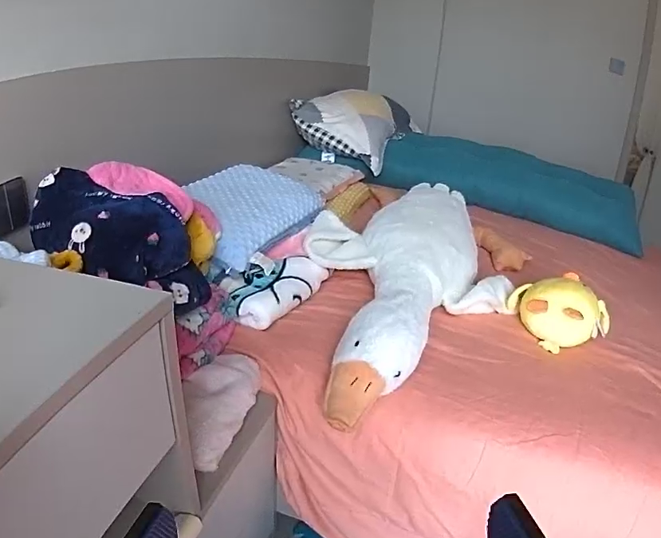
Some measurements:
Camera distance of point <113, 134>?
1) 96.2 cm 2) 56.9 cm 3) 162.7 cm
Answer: 1
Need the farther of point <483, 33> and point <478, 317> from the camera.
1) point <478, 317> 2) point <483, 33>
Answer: 2
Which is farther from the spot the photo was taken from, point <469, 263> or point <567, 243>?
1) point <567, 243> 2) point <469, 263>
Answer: 1
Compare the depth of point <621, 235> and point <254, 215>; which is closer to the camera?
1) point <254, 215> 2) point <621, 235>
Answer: 1
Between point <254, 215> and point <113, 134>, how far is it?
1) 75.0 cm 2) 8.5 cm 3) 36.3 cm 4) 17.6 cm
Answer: 3
